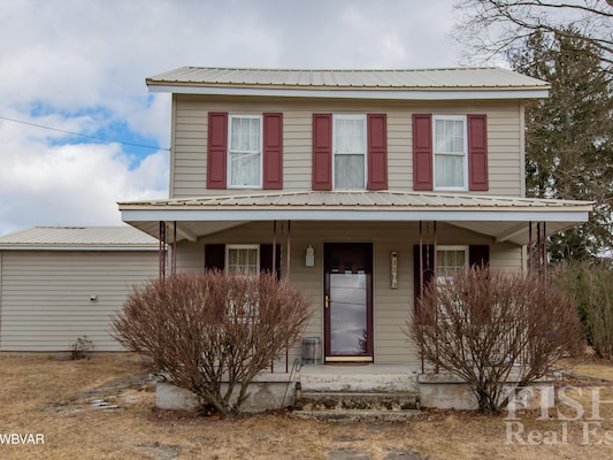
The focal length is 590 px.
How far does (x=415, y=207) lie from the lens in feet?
28.8

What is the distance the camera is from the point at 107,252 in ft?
48.5

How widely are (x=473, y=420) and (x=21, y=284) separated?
11649 mm

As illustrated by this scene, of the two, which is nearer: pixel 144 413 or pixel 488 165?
pixel 144 413

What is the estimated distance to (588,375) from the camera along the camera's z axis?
12.0 m

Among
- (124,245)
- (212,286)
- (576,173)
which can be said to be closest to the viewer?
(212,286)

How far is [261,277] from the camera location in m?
7.90

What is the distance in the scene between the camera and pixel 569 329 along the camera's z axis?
7740 mm

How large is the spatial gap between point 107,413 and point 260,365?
2.31m

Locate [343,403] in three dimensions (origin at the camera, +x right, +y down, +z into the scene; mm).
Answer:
(513, 2407, 8160)

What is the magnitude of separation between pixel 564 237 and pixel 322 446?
844 inches

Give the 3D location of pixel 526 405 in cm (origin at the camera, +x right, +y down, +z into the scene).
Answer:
(313, 250, 829)

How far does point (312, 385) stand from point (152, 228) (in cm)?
415

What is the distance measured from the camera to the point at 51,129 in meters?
16.9

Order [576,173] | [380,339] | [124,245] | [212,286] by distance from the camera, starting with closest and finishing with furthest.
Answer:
[212,286] → [380,339] → [124,245] → [576,173]

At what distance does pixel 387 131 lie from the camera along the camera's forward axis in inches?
441

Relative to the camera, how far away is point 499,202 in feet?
30.1

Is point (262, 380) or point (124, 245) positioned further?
point (124, 245)

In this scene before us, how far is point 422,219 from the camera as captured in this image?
28.9 ft

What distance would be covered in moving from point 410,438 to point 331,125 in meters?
6.22

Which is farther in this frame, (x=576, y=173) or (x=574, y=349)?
(x=576, y=173)

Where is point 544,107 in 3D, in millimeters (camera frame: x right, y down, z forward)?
(9379, -4826, 22881)

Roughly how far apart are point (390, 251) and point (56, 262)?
28.7ft
